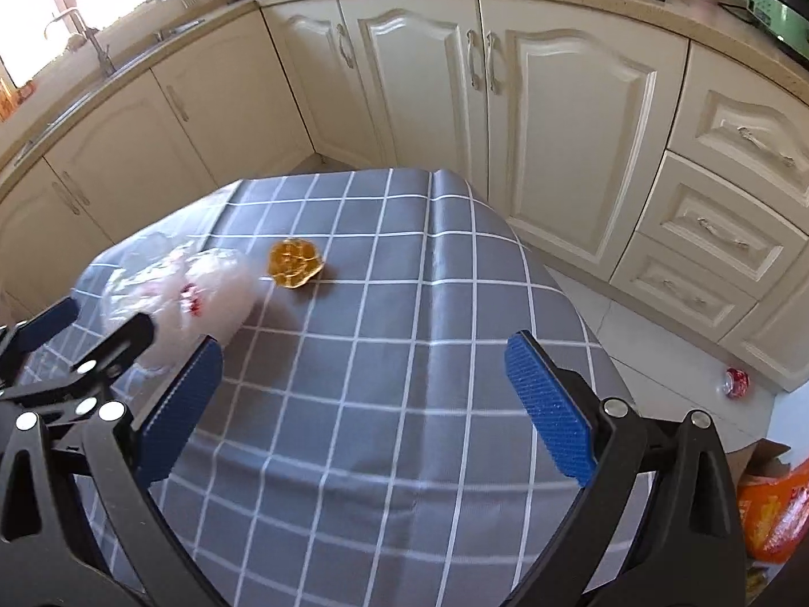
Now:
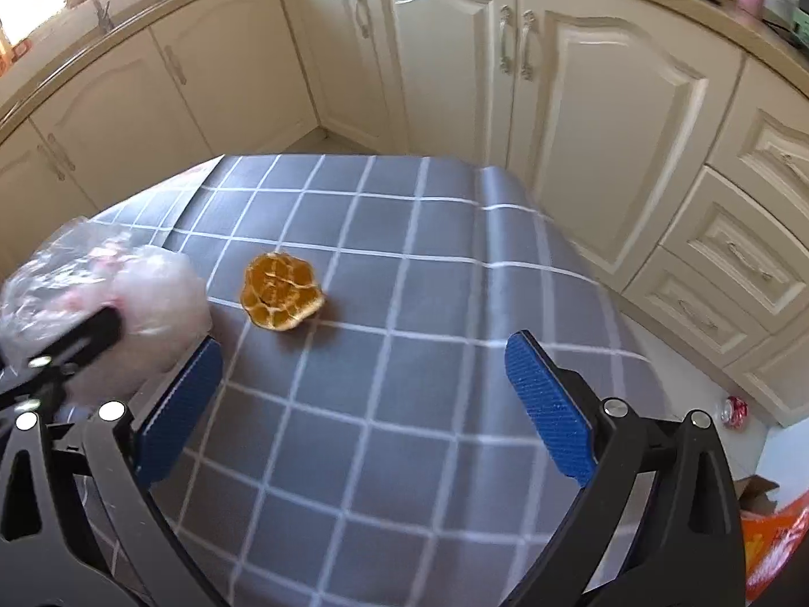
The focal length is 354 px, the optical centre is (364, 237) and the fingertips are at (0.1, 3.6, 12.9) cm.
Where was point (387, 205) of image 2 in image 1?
[365, 204]
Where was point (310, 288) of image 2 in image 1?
[314, 259]
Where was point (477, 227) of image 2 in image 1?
[427, 213]
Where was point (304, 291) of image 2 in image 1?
[310, 262]
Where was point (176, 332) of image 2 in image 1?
[227, 317]
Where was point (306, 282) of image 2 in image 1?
[311, 256]
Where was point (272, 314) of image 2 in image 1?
[289, 278]
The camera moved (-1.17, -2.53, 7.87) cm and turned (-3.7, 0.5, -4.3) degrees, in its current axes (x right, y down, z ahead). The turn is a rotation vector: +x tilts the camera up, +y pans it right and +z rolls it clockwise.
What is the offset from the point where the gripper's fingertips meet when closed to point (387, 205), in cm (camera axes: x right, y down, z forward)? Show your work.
Same point in image 1: (365, 204)
Lens distortion: small
Corrected for the turn = (365, 204) rotated by (3.7, -0.5, 4.3) degrees = (365, 181)
Shift in y = 181 - 205 = -24 px
Pixels from centre = 181 - 237 = -56 px
Depth = (focal length × move down - pixels from centre × move ahead) / shift = (354 × (-2.53) - (-56) × 7.87) / (-24) = (-895.62 - (-440.72)) / (-24) = -454.9 / (-24) = 19.0 cm
Right of the camera = (x - centre x) × depth / focal length = (387 - 364) × 19.0 / 354 = 1.2 cm
Down from the camera = (y - centre y) × depth / focal length = (205 - 237) × 19.0 / 354 = -1.7 cm
Offset = (right, down, depth) - fingertips = (1.2, -1.7, 19.0) - (0.1, 3.6, 12.9) = (1.1, -5.3, 6.1) cm
Between the fingers? no
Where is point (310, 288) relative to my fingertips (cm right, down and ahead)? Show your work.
Same point in image 1: (314, 259)
Lens distortion: small
Corrected for the turn = (314, 259) rotated by (3.7, -0.5, 4.3) degrees = (310, 232)
Shift in y = 232 - 288 = -56 px
Pixels from centre = 232 - 237 = -5 px
Depth = (focal length × move down - pixels from centre × move ahead) / shift = (354 × (-2.53) - (-5) × 7.87) / (-56) = (-895.62 - (-39.35)) / (-56) = -856.27 / (-56) = 15.3 cm
Right of the camera = (x - centre x) × depth / focal length = (310 - 364) × 15.3 / 354 = -2.3 cm
Down from the camera = (y - centre y) × depth / focal length = (288 - 237) × 15.3 / 354 = 2.2 cm
Offset = (right, down, depth) - fingertips = (-2.3, 2.2, 15.3) - (0.1, 3.6, 12.9) = (-2.4, -1.4, 2.4) cm
Between the fingers? no
